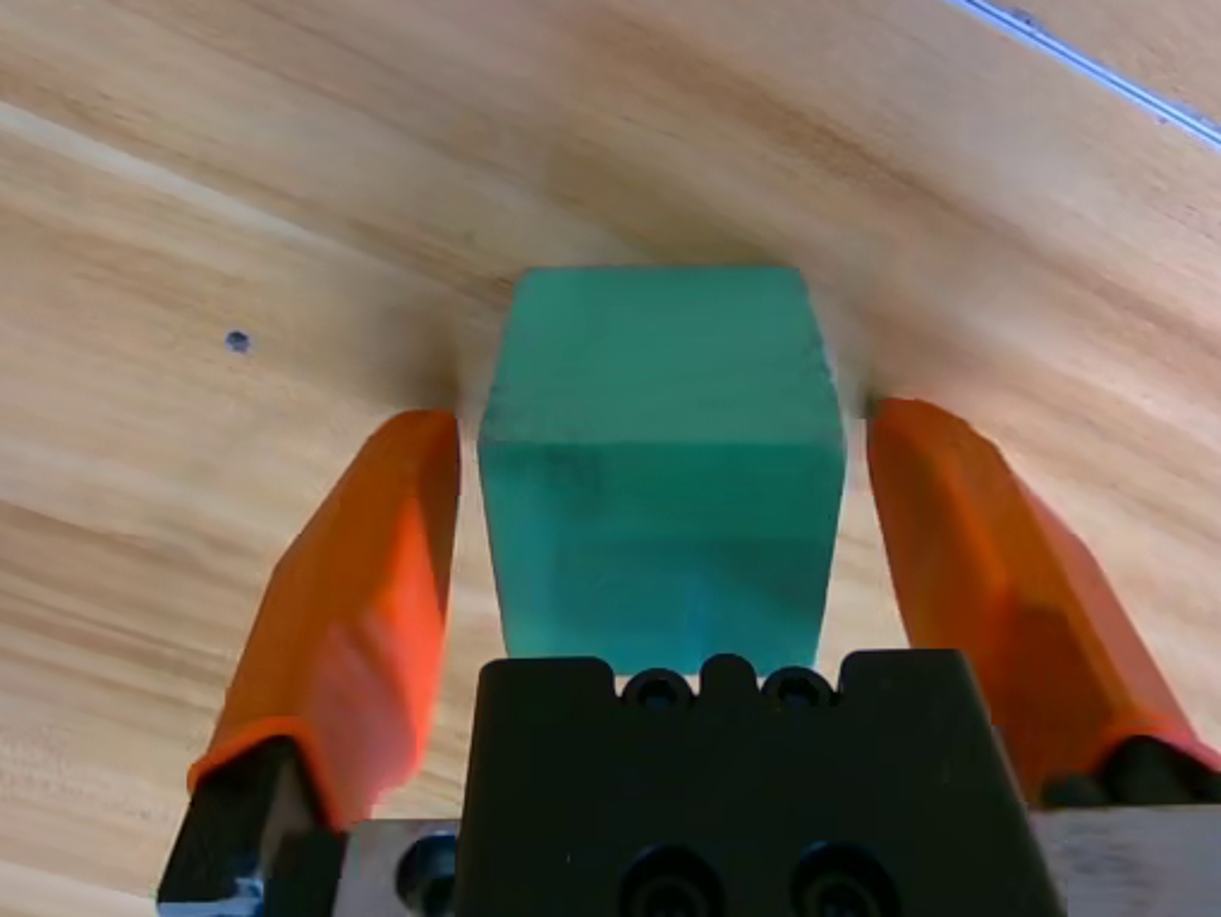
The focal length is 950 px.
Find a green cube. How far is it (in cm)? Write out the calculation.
Pixel: (664, 446)
Edges: (482, 470), (843, 470)
Size in pixels = 843 - 482 = 361 px
True size ≈ 3.9 cm
Depth = focal length * true size / size in pixels = 950 * 3.9 / 361 = 10.3 cm
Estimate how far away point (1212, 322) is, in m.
0.136
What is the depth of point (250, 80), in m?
0.122
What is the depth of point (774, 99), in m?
0.120
